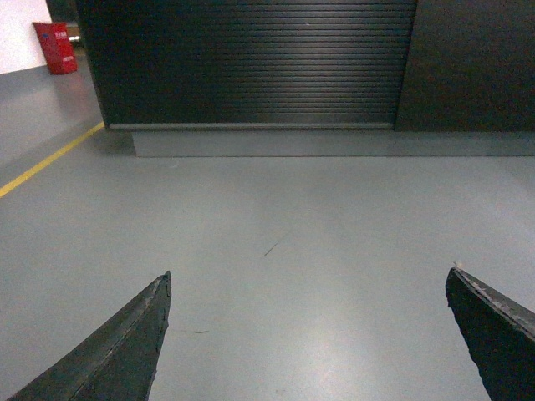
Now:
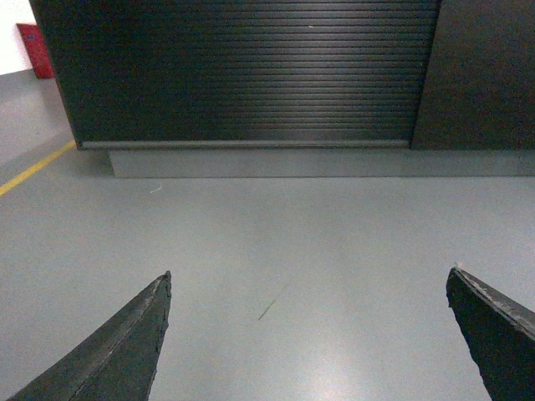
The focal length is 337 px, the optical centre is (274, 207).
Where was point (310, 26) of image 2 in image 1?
[307, 23]
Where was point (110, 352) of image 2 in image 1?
on the gripper
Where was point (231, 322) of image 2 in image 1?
[239, 273]
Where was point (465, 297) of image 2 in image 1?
on the gripper
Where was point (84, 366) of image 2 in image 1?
on the gripper
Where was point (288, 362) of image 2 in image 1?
[288, 303]
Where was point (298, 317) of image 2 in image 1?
[297, 271]
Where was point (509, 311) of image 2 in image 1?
on the gripper
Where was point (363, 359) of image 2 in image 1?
[350, 301]
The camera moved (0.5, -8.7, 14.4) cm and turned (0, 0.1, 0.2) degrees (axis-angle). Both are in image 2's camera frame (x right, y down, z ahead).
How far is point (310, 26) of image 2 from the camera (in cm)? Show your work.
In image 1: (307, 23)
Lens distortion: small
Corrected for the turn = (307, 23) rotated by (0, -0.1, -0.2) degrees = (306, 23)
Shift in x = 306 − 310 = -4 px, too small to triangulate
Depth by eye ≈ 115.9 cm
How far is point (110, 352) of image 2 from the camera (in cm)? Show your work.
In image 1: it moves with the camera, so can't triangulate
Depth by eye ≈ 7.0 cm
